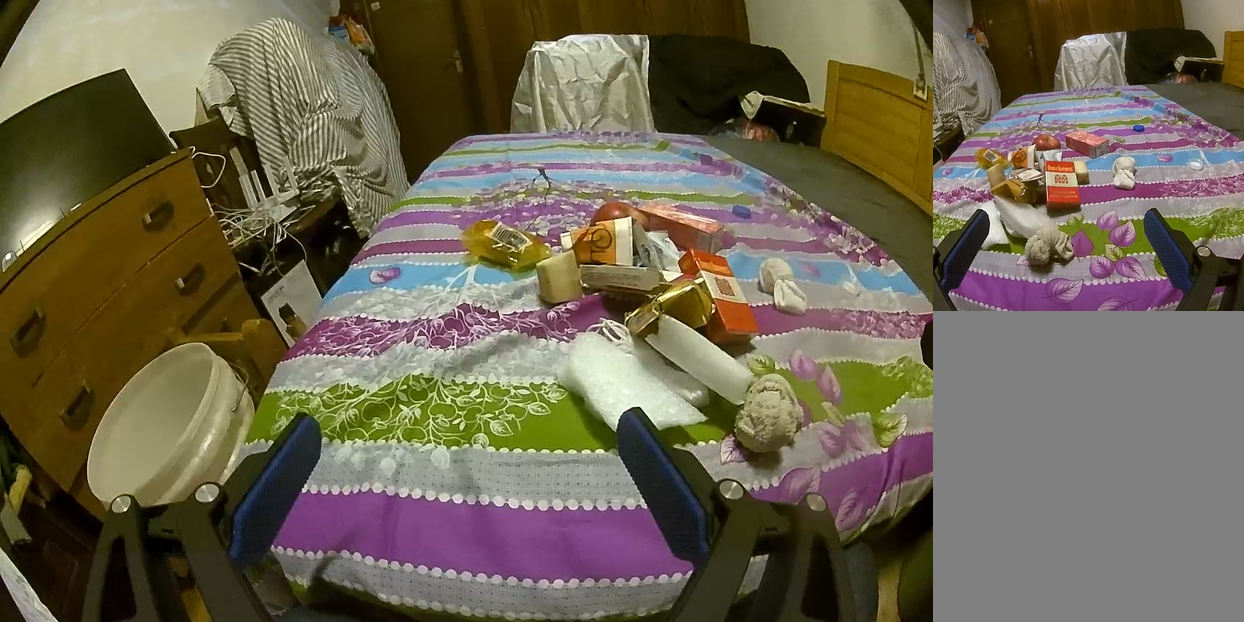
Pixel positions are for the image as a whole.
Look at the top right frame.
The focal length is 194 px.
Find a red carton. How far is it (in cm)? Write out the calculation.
Position in the image: (1062, 189)
Opposite edges: (1046, 186), (1078, 184)
Size in the image = sqrt((1078 - 1046)**2 + (186 - 184)**2) = 32 px
Real size ~ 5.7 cm
Distance = focal length * real size / size in the image = 194 * 5.7 / 32 = 34.6 cm
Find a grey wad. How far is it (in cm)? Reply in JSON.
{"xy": [1048, 244], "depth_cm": 21.4}
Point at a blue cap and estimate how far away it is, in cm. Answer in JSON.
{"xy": [1138, 129], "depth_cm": 60.3}
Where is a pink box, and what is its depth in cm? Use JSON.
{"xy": [1087, 143], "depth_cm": 50.0}
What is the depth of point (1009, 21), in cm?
223.9
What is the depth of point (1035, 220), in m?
0.26
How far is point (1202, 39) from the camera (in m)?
1.39
